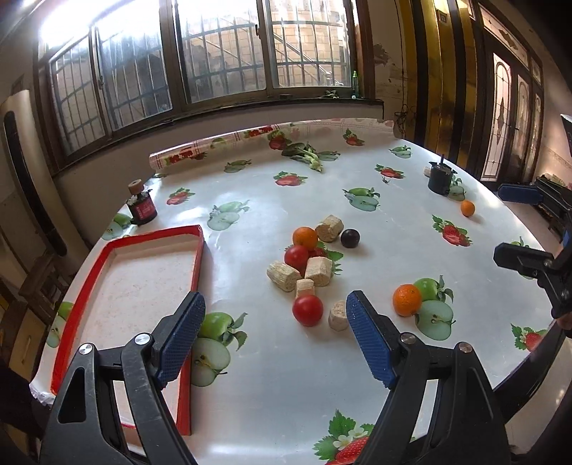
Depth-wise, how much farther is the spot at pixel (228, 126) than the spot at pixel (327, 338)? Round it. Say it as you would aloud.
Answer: one hundred eight centimetres
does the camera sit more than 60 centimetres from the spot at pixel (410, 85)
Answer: yes
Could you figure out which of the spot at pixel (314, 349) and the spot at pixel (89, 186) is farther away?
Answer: the spot at pixel (89, 186)
